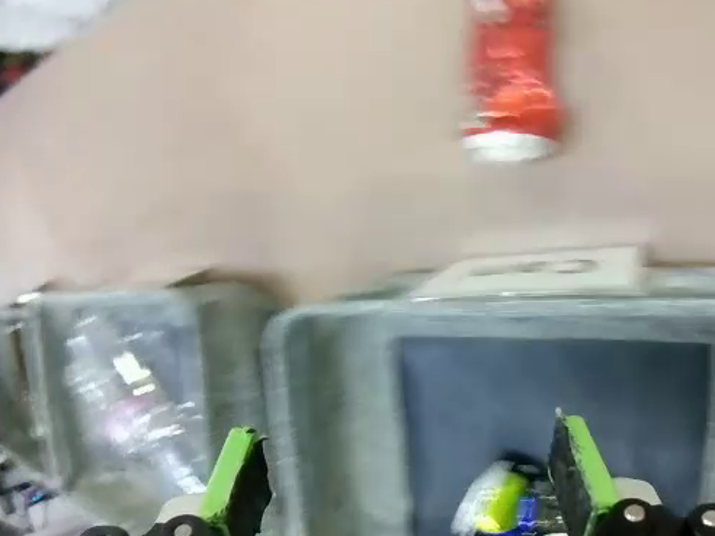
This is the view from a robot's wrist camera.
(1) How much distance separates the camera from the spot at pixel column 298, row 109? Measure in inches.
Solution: About 15.2 inches.
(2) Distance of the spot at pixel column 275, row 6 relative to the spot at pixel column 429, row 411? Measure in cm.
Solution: Around 33.5 centimeters.
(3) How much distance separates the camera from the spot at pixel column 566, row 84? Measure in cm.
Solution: It's roughly 28.3 centimeters from the lens.
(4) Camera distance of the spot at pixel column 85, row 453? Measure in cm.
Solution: I'd say 51.5 centimeters.
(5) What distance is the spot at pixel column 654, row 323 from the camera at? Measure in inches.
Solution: The spot at pixel column 654, row 323 sits about 10.1 inches away.
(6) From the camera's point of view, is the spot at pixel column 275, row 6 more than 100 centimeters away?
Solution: no
